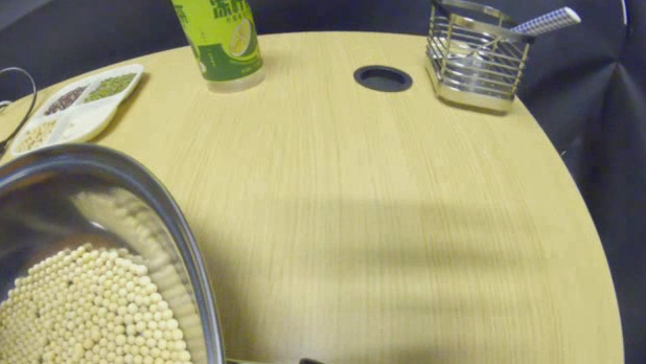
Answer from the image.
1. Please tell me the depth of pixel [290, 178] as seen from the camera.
About 22.7 cm.
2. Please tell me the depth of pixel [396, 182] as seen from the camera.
About 22.3 cm.
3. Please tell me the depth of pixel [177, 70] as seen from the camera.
About 37.3 cm.
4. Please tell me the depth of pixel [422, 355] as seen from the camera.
About 14.1 cm.
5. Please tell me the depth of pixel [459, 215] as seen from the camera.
About 20.3 cm.
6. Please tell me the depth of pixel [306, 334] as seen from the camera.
About 15.0 cm.
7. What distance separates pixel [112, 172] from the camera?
About 14.4 cm.
